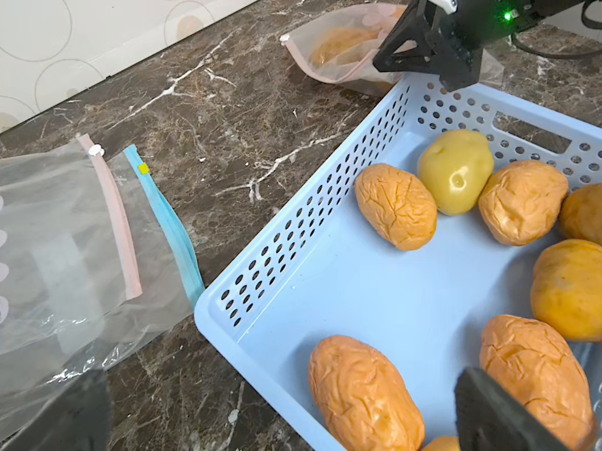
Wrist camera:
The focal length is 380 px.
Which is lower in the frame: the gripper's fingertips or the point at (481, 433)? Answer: The point at (481, 433).
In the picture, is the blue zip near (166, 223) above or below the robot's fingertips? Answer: Above.
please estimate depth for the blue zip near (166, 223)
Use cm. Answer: About 40.7 centimeters.
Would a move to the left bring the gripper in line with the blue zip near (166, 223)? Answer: yes
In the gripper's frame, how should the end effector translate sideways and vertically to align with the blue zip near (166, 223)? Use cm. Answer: 12.3 centimeters left, 14.1 centimeters down.
